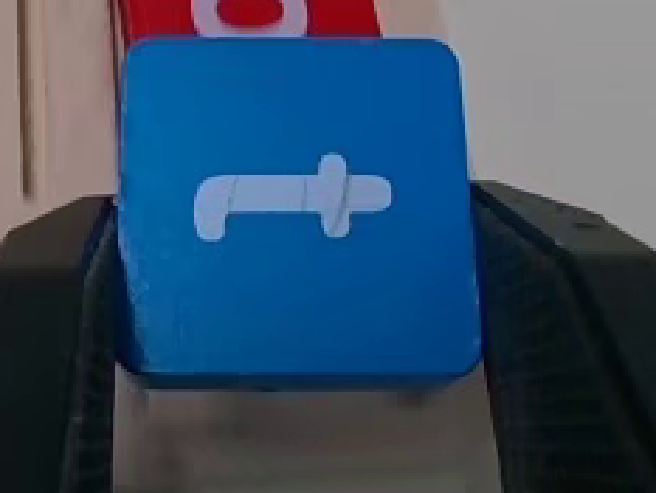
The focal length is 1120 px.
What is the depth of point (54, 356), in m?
0.072
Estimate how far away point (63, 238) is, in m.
0.088
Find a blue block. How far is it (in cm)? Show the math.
Location: (297, 238)
Endpoints: (119, 212), (471, 212)
Span in the image = 471 − 119 = 352 px
True span ≈ 3.1 cm
Distance from the camera = focal length × true span / span in the image = 1120 × 3.1 / 352 = 9.9 cm
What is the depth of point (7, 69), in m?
0.148
